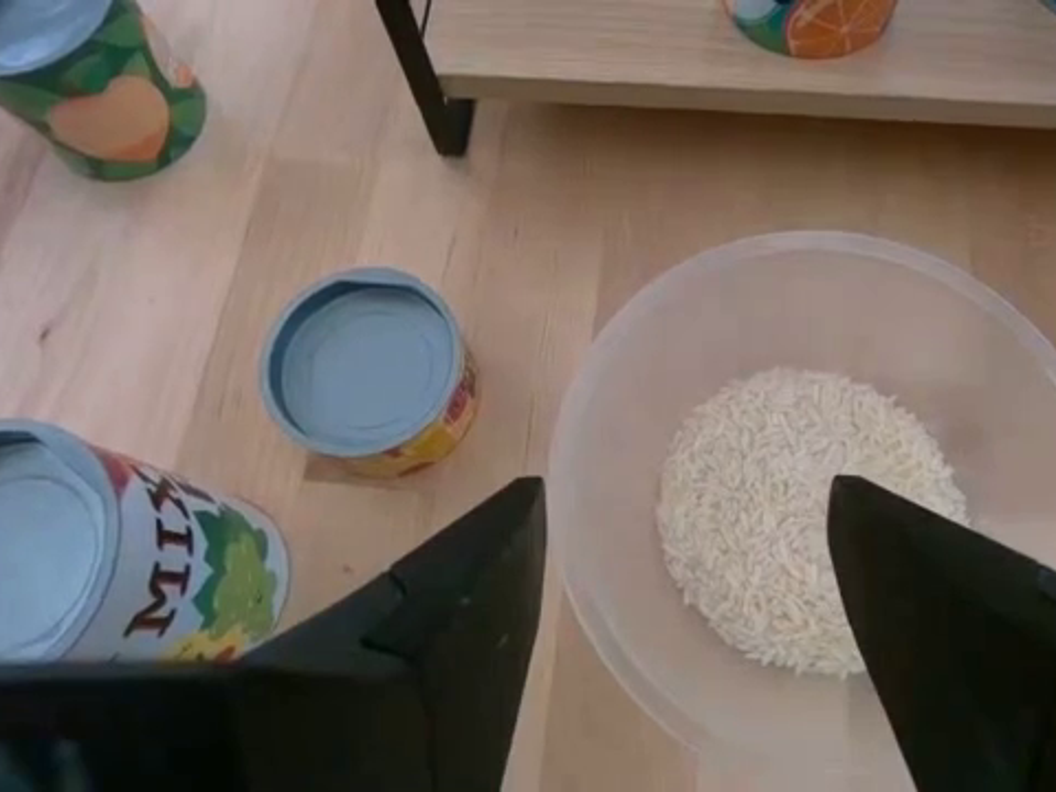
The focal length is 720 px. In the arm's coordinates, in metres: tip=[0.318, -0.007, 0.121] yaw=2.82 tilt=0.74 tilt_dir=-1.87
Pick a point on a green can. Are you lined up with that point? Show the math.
Green can: at (67, 58)
Going straight down, the gripper lands at: (673, 602)
Error right in the image ≈ -0.200 m
Error up in the image ≈ 0.171 m
Image right, in the arm's axes = (cos(yaw), sin(yaw)) = (cos(2.82), sin(2.82)) = (-0.949, 0.316)
Image up, in the arm's axes = (-sin(yaw), cos(yaw)) = (-0.316, -0.949)
Move = error right × image right + error up × image up = -0.200 × (-0.949, 0.316) + 0.171 × (-0.316, -0.949) = (0.136, -0.225) m
Target = tip + move = (0.318, -0.007) + (0.136, -0.225) = (0.454, -0.232) m
Length of the move = √(0.136² + (-0.225)²) = 0.263 m
Lined up (within 0.02 m)? 0.263 ≥ 0.02, so no
